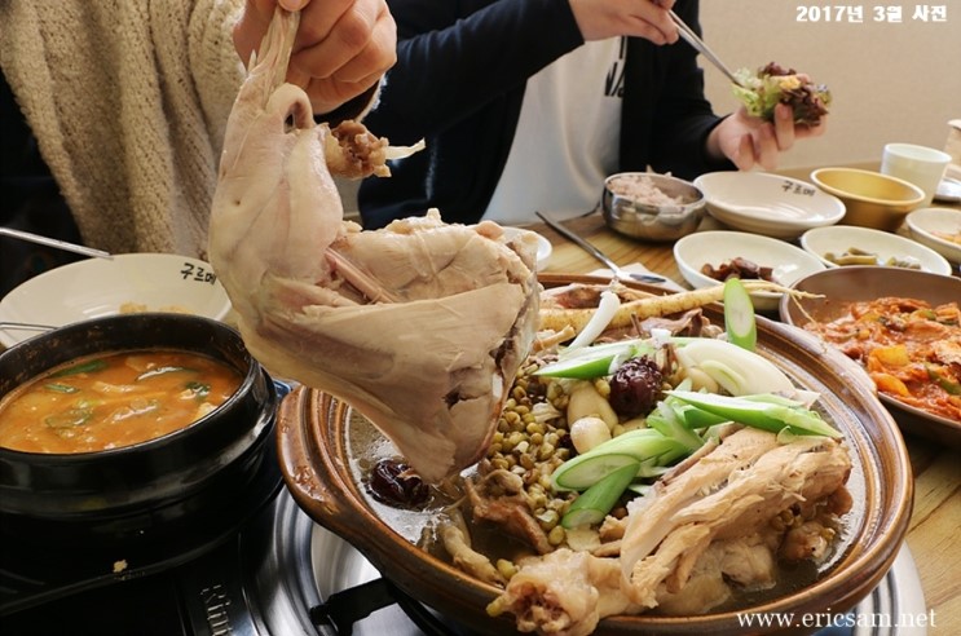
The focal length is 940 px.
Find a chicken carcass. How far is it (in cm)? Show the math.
Position in the image: (357, 285)
Endpoints: (233, 110), (493, 432)
Size in the image = sqrt((493 - 233)^2 + (432 - 110)^2) = 414 px
Physical size ≈ 19.9 cm
Distance from the camera = focal length * physical size / size in the image = 940 * 19.9 / 414 = 45.2 cm
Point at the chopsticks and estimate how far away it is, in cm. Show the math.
Position in the image: (701, 47)
Endpoints: (668, 12), (741, 85)
Size in the image = sqrt((741 - 668)^2 + (85 - 12)^2) = 103 px
Physical size ≈ 9.6 cm
Distance from the camera = focal length * physical size / size in the image = 940 * 9.6 / 103 = 87.6 cm
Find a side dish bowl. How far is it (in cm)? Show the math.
Position in the image: (767, 203)
Endpoints: (695, 184), (843, 215)
Size in the image = sqrt((843 - 695)^2 + (215 - 184)^2) = 151 px
Physical size ≈ 15.2 cm
Distance from the camera = focal length * physical size / size in the image = 940 * 15.2 / 151 = 94.6 cm
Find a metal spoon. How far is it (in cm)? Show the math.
Position in the image: (599, 254)
Endpoints: (534, 212), (665, 282)
Size in the image = sqrt((665 - 534)^2 + (282 - 212)^2) = 149 px
Physical size ≈ 13.2 cm
Distance from the camera = focal length * physical size / size in the image = 940 * 13.2 / 149 = 83.3 cm
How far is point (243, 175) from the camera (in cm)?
43.6
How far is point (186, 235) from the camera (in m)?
0.837
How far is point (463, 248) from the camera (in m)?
0.454
